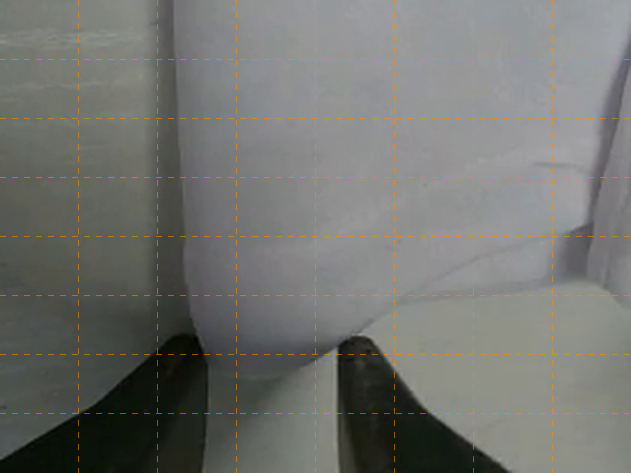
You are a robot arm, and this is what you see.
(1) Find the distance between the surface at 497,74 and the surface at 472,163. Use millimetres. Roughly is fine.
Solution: Close to 16 millimeters.
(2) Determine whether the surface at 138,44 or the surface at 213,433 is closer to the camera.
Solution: The surface at 138,44 is closer.
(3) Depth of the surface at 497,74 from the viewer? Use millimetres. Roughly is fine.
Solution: It's 150 millimeters away.
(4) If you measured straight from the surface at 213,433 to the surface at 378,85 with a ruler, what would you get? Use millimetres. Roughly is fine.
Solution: My estimate is 68 millimeters.
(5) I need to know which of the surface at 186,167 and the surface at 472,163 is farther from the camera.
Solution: The surface at 472,163 is deeper.
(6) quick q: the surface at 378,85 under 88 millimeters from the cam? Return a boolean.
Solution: false
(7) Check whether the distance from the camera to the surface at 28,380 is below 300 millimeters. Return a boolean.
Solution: true
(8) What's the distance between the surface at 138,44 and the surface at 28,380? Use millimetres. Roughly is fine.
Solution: ~54 millimeters
